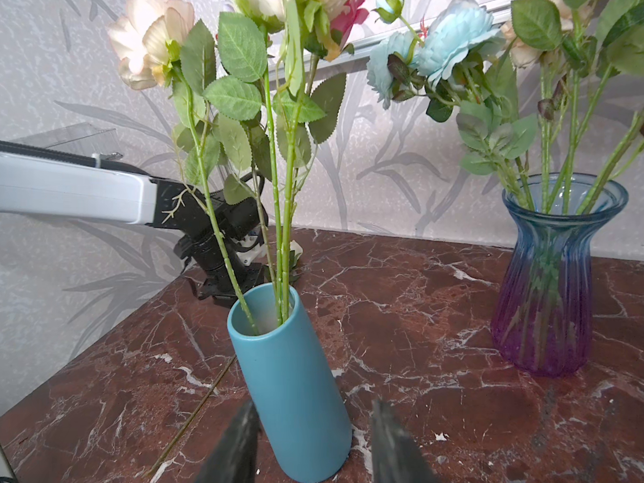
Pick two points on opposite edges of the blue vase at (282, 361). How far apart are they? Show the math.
Physical size ≈ 22.2 cm
Edge pixels: (254, 288), (328, 478)
Size in pixels = √((328 - 254)² + (478 - 288)²) = 204 px
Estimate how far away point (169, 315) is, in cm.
69.2
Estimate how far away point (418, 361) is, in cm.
44.6
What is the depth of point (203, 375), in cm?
52.5
